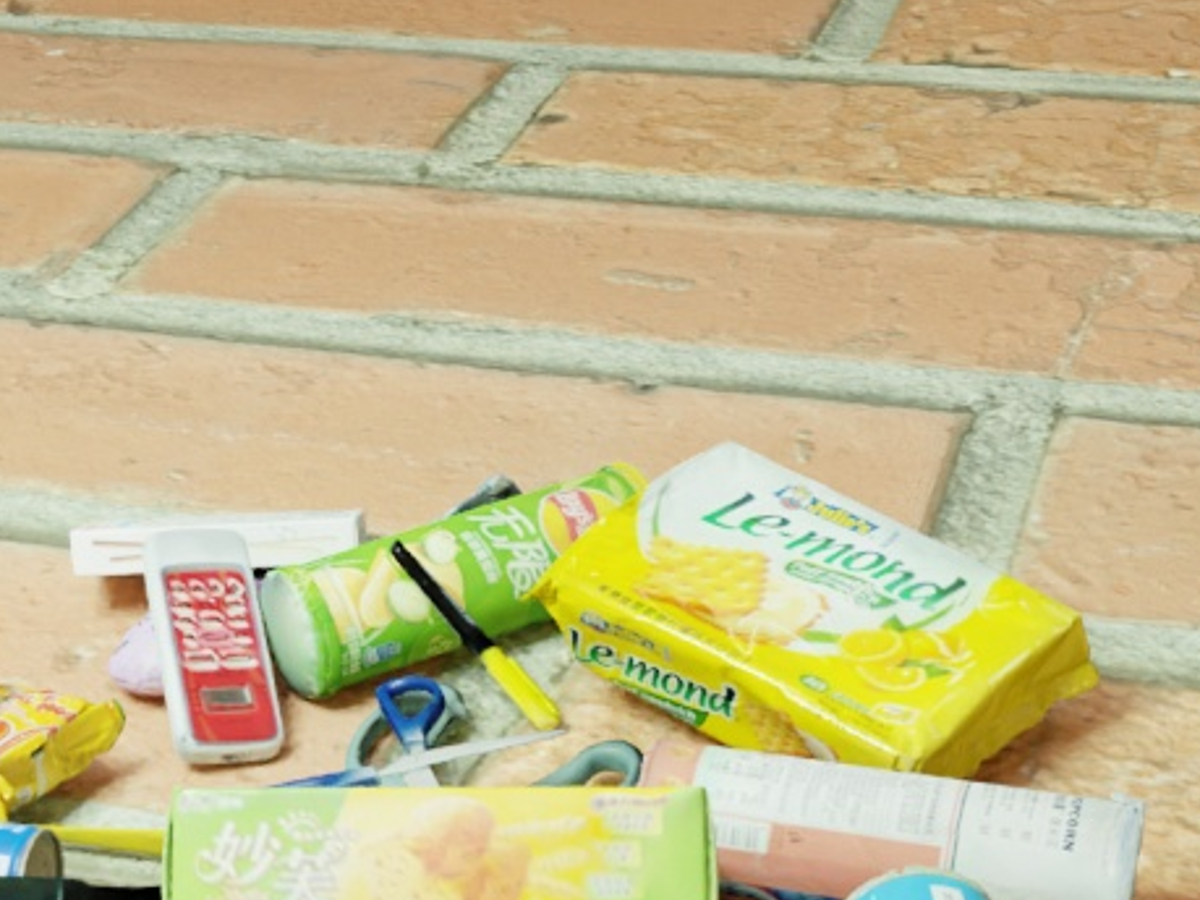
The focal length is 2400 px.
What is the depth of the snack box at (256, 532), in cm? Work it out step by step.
Opposite edges: (69, 552), (363, 534)
Actual size across the line of sight: about 16.3 cm
Size in the image = sqrt((363 - 69)^2 + (552 - 534)^2) = 295 px
Distance from the camera = focal length * actual size / size in the image = 2400 * 16.3 / 295 = 132.6 cm
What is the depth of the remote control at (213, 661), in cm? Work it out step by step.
Opposite edges: (187, 528), (232, 766)
Actual size across the line of sight: about 12.3 cm
Size in the image = sqrt((232 - 187)^2 + (766 - 528)^2) = 242 px
Distance from the camera = focal length * actual size / size in the image = 2400 * 12.3 / 242 = 122.0 cm
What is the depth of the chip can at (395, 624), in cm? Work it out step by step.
Opposite edges: (260, 612), (642, 490)
Actual size across the line of sight: about 21.1 cm
Size in the image = sqrt((642 - 260)^2 + (612 - 490)^2) = 401 px
Distance from the camera = focal length * actual size / size in the image = 2400 * 21.1 / 401 = 126.3 cm
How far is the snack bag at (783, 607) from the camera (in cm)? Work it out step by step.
Opposite edges: (593, 526), (1020, 735)
Actual size across the line of sight: about 23.4 cm
Size in the image = sqrt((1020 - 593)^2 + (735 - 526)^2) = 475 px
Distance from the camera = focal length * actual size / size in the image = 2400 * 23.4 / 475 = 118.2 cm
